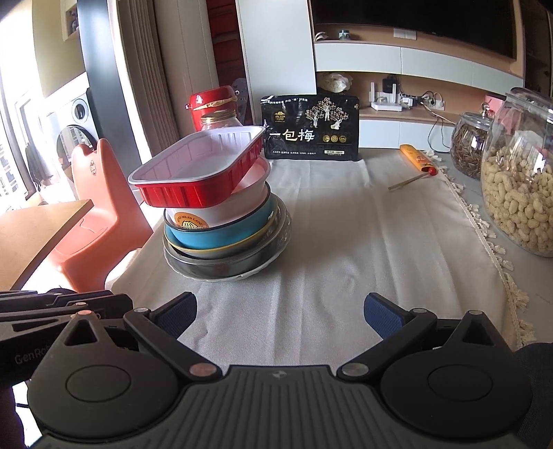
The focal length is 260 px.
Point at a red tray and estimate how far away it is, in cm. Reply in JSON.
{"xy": [204, 152], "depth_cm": 35.5}
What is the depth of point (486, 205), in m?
0.374
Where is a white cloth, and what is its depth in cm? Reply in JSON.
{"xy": [410, 245], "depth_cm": 35.2}
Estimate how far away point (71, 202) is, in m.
0.370
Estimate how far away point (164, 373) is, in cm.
5.1
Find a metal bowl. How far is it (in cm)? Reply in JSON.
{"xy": [198, 268], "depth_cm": 29.1}
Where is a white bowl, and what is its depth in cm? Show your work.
Position in the image: (250, 192)
Endpoints: (180, 226), (266, 178)
Apparent span = √((266 − 180)² + (226 − 178)²) = 98 px
Physical span ≈ 11.2 cm
Depth = focal length × physical span ÷ apparent span = 260 × 11.2 ÷ 98 = 29.7 cm
